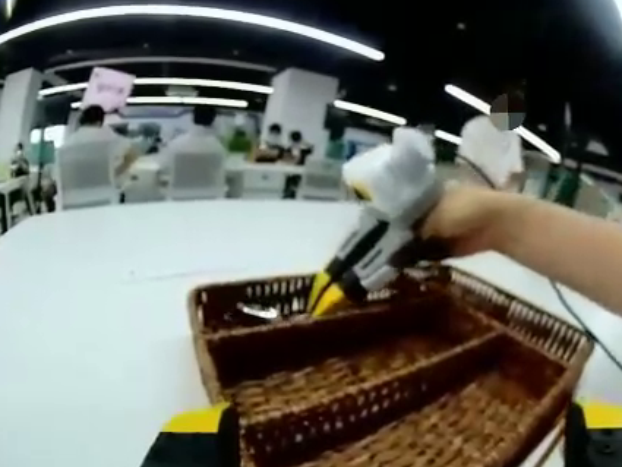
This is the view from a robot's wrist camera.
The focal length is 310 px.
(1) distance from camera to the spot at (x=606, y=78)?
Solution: approximately 181.2 cm
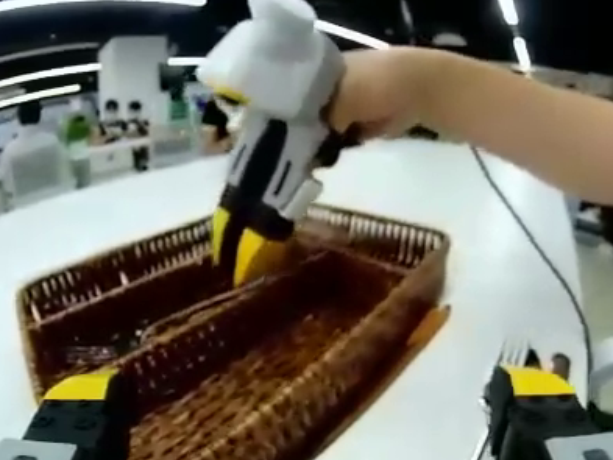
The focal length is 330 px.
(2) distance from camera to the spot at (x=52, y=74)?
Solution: approximately 260.7 cm
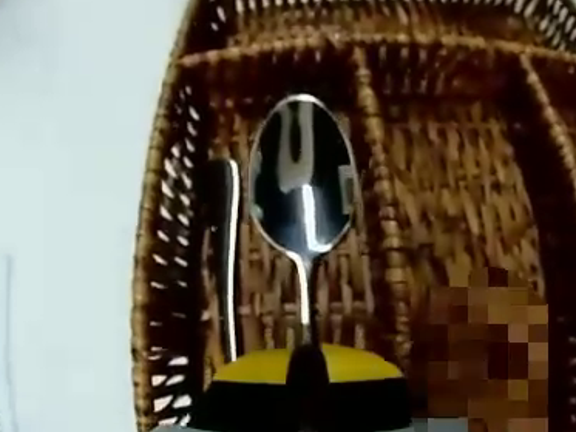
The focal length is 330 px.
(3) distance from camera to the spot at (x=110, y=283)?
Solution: approximately 14.9 cm
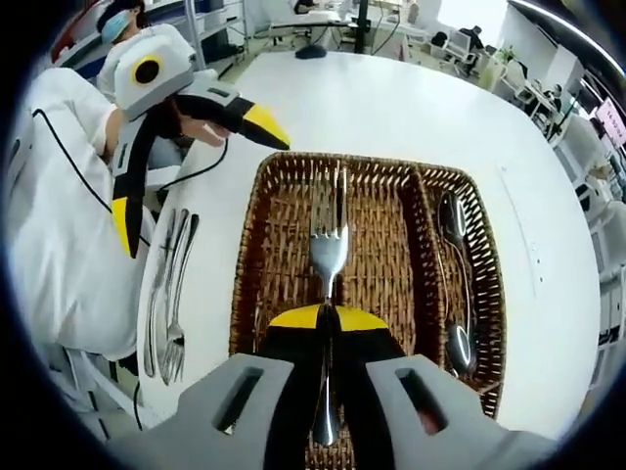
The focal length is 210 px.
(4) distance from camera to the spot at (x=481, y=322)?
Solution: approximately 13.7 cm
